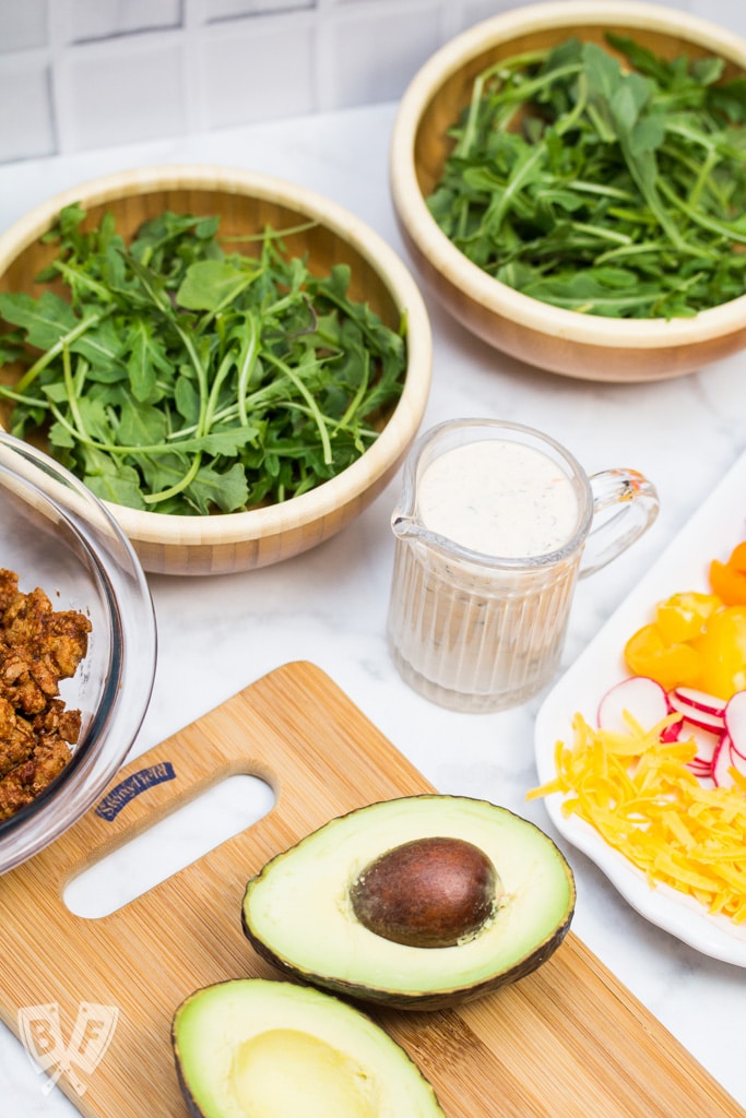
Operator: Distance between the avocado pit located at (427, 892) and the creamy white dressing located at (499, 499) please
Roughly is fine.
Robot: Approximately 150 mm
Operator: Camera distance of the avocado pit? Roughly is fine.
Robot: Approximately 616 mm
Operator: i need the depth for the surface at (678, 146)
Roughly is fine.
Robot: Approximately 844 mm
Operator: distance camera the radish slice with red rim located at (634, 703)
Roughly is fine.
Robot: Approximately 714 mm
